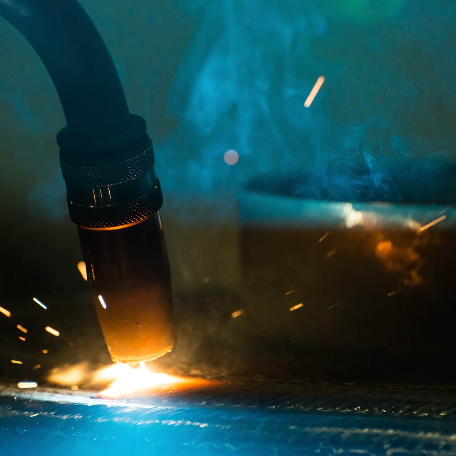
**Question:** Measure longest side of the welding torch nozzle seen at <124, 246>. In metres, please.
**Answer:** The estimated length of the welding torch nozzle seen at <124, 246> is 0.074 m.

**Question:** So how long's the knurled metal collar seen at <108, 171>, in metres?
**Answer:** Measured along its longest side, the knurled metal collar seen at <108, 171> is about 0.030 m.

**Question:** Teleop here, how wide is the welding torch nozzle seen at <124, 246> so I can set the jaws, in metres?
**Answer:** The real-world width of the welding torch nozzle seen at <124, 246> is close to 0.028 m.

